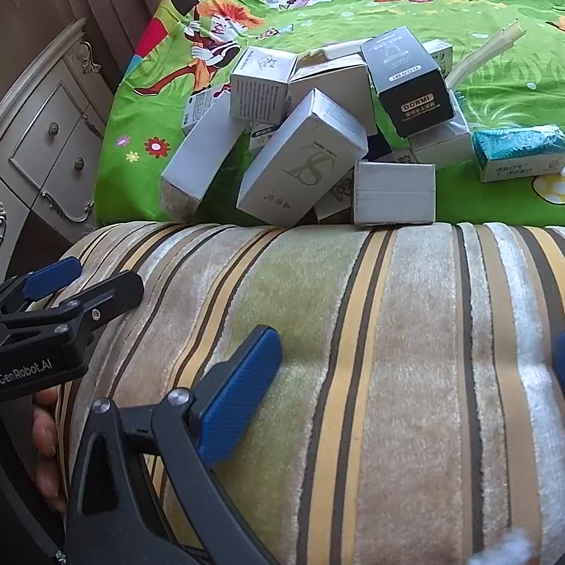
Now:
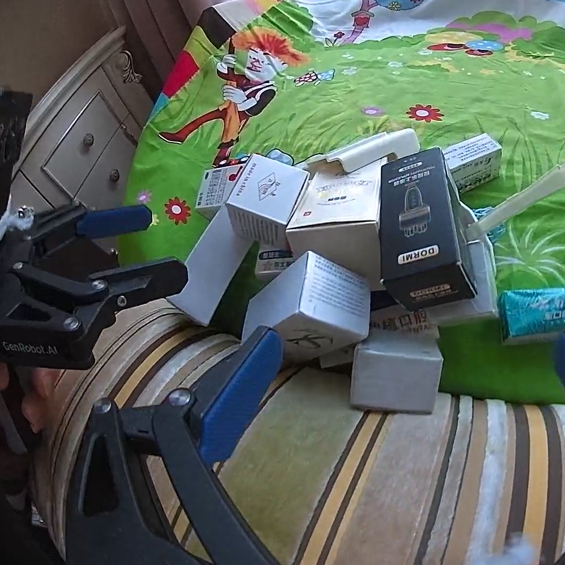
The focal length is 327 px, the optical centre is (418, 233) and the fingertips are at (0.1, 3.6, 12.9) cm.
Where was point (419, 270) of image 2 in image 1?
[408, 80]
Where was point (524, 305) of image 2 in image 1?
[495, 137]
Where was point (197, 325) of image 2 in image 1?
[186, 222]
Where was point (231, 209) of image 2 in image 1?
[234, 81]
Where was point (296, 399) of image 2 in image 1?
[300, 235]
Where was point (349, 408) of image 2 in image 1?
[354, 230]
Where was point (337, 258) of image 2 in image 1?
[335, 100]
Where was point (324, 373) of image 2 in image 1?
[321, 225]
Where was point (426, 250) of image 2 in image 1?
[411, 69]
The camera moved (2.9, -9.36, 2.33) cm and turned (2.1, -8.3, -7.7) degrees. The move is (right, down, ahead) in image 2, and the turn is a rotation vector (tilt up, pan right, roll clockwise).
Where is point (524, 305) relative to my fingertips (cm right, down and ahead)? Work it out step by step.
In image 1: (495, 137)
Lens distortion: small
With the camera's turn undone = (495, 137) rotated by (-2.1, 8.3, 7.7) degrees = (558, 160)
Parallax in y = 160 − 305 = -145 px
Pixels from centre = 160 − 233 = -73 px
Depth = (focal length × move down − pixels from centre × move ahead) / parallax = (327 × (-9.36) − (-73) × 2.33) / (-145) = (-3060.72 − (-170.09)) / (-145) = -2890.63 / (-145) = 19.9 cm
Right of the camera ≈ 6.9 cm
Down from the camera ≈ 4.6 cm
From the fingertips = (right, down, depth) − fingertips = (6.9, 4.6, 19.9) − (0.1, 3.6, 12.9) = (6.8, 1.0, 7.0) cm
Between the fingers? no
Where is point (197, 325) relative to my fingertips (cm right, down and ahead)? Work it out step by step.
In image 1: (186, 222)
Lens distortion: too large to triangulate
Depth ≈ 20.4 cm
Right of the camera ≈ -17.1 cm
Down from the camera ≈ 7.1 cm
From the fingertips = (right, down, depth) − fingertips = (-17.1, 7.1, 20.4) − (0.1, 3.6, 12.9) = (-17.2, 3.5, 7.5) cm
Between the fingers? no
